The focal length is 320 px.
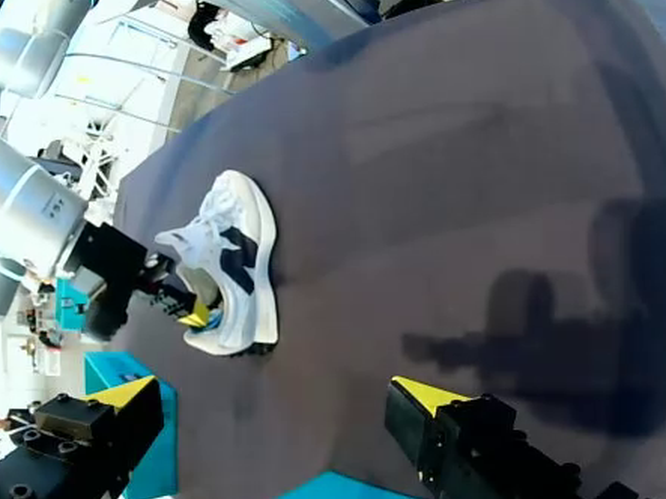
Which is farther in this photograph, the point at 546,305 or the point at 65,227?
the point at 546,305

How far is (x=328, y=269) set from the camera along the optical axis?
404mm

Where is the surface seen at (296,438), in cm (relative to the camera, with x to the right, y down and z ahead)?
(-4.1, 26.1, 38.4)

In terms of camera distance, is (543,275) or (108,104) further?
(108,104)

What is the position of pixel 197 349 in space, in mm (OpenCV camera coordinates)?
(-255, 193, 549)

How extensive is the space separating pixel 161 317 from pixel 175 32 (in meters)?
3.324

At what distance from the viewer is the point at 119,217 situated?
97.8 centimetres

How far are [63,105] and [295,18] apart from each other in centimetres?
452.2

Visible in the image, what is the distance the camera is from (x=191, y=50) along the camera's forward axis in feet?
9.321

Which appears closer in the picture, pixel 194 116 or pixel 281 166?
pixel 281 166

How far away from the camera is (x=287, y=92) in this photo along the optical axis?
0.506 metres

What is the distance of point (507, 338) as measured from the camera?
0.880ft

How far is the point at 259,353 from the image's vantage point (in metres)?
0.449

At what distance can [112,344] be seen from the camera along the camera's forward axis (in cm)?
87.2

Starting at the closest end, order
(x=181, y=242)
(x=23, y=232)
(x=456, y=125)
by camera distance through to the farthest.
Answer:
(x=23, y=232) → (x=456, y=125) → (x=181, y=242)

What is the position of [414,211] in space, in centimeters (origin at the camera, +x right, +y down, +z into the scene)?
(9.2, -4.3, 34.9)

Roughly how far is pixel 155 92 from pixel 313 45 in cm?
292.2

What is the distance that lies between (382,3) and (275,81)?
1.988ft

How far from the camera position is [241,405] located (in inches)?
17.97

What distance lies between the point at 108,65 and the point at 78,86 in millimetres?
527

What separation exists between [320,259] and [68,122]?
502.9cm

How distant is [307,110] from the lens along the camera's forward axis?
0.472 metres

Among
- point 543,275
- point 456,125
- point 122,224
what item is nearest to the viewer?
point 543,275
